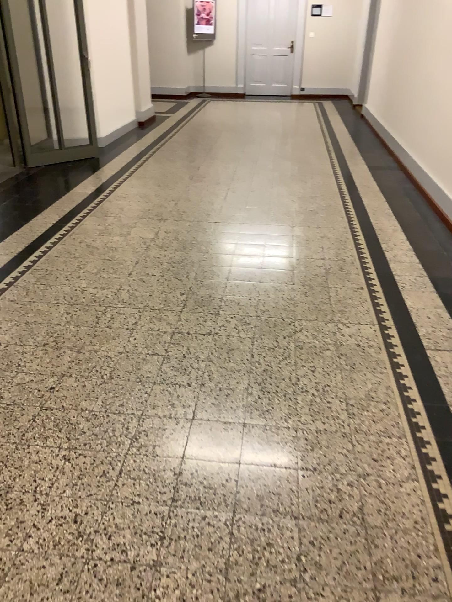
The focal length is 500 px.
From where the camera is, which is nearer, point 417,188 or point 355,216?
point 355,216

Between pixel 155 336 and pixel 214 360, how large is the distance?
347mm

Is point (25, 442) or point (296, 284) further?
point (296, 284)

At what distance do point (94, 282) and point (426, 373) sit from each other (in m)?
1.87

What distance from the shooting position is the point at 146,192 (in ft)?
14.8

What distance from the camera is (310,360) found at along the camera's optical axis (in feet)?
7.52

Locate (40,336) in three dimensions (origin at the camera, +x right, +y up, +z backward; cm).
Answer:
(-90, -20, -245)

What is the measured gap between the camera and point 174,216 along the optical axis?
3961mm

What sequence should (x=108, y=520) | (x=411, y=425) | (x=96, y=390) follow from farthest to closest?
(x=96, y=390) → (x=411, y=425) → (x=108, y=520)

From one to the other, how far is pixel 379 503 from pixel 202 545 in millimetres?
577

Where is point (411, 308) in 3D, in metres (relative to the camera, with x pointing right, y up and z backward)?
(1.00, -0.07, -2.68)

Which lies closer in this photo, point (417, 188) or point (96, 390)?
point (96, 390)

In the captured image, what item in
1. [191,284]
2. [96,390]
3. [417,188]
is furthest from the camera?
[417,188]

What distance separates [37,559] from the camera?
1.42 m

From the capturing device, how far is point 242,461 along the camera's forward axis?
1.75 meters

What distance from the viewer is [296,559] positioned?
4.68ft

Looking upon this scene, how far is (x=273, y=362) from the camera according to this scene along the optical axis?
2.28 metres

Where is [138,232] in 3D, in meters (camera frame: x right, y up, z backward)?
(-0.63, 0.45, -3.65)

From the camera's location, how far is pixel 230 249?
3.39 meters

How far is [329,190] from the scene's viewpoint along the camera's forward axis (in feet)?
15.1

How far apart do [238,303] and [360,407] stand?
960 mm

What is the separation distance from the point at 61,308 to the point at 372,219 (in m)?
2.47

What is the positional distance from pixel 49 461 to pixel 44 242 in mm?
2095
